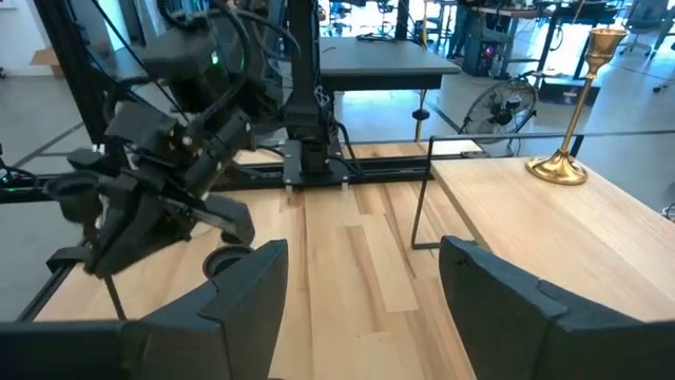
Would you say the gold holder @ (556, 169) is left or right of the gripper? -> right
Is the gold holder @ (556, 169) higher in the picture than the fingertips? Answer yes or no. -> yes
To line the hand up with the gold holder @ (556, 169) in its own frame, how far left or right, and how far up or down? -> right 25.4cm; down 6.2cm
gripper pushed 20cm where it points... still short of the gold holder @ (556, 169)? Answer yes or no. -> yes
